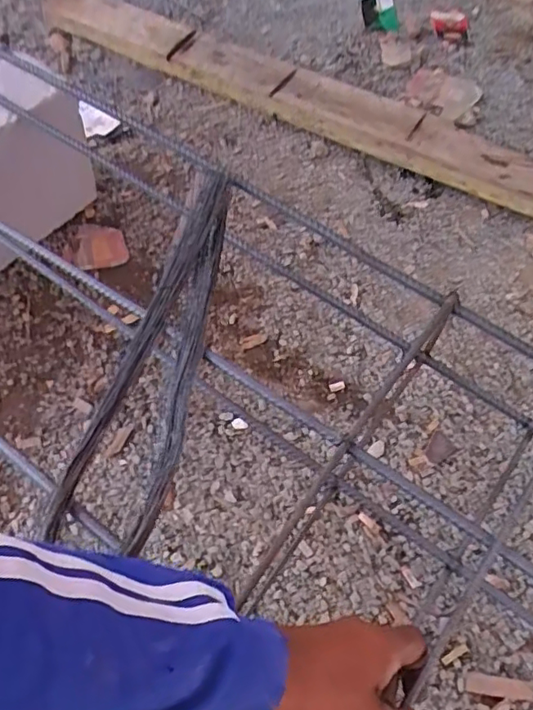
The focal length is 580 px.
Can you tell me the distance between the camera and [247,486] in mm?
695

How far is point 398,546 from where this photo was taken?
2.173 feet

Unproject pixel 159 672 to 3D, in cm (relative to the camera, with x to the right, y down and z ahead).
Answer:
(-5.3, 15.7, 28.0)

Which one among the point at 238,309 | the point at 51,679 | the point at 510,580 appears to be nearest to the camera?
the point at 51,679

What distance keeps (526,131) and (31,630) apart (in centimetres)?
115.1

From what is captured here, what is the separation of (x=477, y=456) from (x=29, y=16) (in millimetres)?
1143

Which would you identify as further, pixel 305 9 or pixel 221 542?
pixel 305 9

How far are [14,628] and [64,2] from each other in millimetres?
1101

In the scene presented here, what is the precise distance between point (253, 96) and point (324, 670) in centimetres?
96.4

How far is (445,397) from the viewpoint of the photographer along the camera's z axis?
2.541 feet

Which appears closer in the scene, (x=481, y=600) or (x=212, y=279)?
(x=212, y=279)

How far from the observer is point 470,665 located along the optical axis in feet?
1.97

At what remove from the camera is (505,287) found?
0.88 m

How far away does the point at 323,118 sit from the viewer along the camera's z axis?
1.02m

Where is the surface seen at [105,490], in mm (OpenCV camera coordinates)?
(-190, 160, 679)

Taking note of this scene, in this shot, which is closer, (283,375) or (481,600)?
(481,600)

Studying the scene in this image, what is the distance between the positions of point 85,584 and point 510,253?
848 millimetres

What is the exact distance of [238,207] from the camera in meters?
0.94

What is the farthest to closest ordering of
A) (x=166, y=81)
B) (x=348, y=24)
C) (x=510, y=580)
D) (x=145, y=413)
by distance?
(x=348, y=24), (x=166, y=81), (x=145, y=413), (x=510, y=580)

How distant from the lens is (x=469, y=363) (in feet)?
2.63

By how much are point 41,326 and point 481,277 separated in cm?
64.8

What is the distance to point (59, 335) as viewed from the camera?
30.73 inches

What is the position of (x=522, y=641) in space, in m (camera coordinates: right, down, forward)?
(0.281, 0.315, 0.617)
